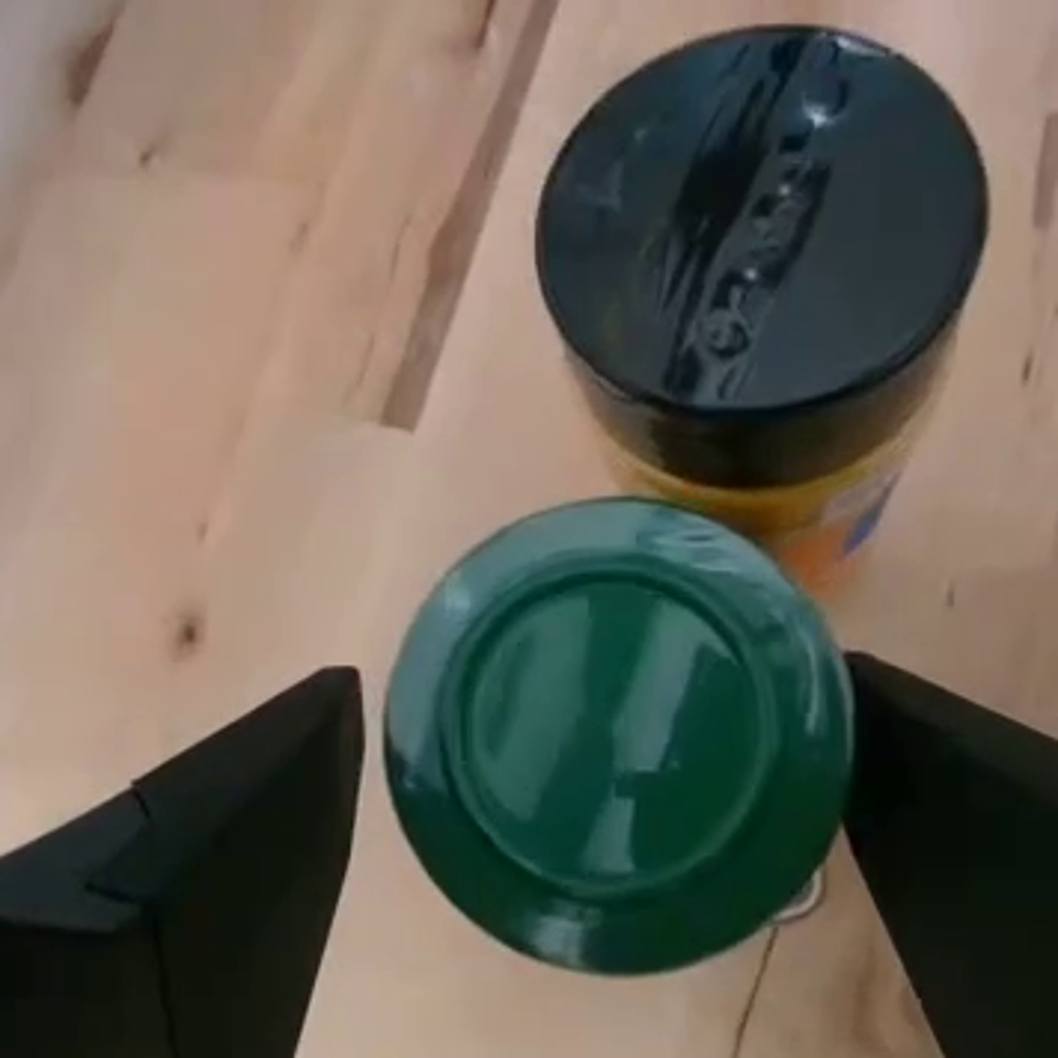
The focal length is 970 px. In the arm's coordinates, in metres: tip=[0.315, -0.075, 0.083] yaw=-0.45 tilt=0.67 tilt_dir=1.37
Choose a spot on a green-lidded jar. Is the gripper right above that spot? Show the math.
Green-lidded jar: pixel (619, 732)
Going straight down, the gripper lands at: (590, 713)
Offset right in the picture ≈ 0.004 m
Offset up in the picture ≈ -0.005 m
Picture right, in the arm's axes = (cos(yaw), sin(yaw)) = (cos(-0.45), sin(-0.45)) = (0.900, -0.435)
Picture up, in the arm's axes = (-sin(yaw), cos(yaw)) = (0.435, 0.900)
Move = offset right × picture right + offset up × picture up = 0.004 × (0.900, -0.435) + (-0.005) × (0.435, 0.900) = (0.001, -0.006) m
Goal = tip + move = (0.315, -0.075) + (0.001, -0.006) = (0.316, -0.081) m
Length of the move = √(0.001² + (-0.006)²) = 0.006 m
Lined up (within 0.02 m)? 0.006 < 0.02, so yes
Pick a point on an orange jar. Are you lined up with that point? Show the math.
Orange jar: pixel (762, 283)
Going straight down, the gripper lands at: (590, 713)
Offset right in the picture ≈ 0.021 m
Offset up in the picture ≈ 0.038 m
Picture right, in the arm's axes = (cos(yaw), sin(yaw)) = (cos(-0.45), sin(-0.45)) = (0.900, -0.435)
Picture up, in the arm's axes = (-sin(yaw), cos(yaw)) = (0.435, 0.900)
Move = offset right × picture right + offset up × picture up = 0.021 × (0.900, -0.435) + 0.038 × (0.435, 0.900) = (0.035, 0.025) m
Goal = tip + move = (0.315, -0.075) + (0.035, 0.025) = (0.350, -0.050) m
Length of the move = √(0.035² + 0.025²) = 0.043 m
Lined up (within 0.02 m)? 0.043 ≥ 0.02, so no
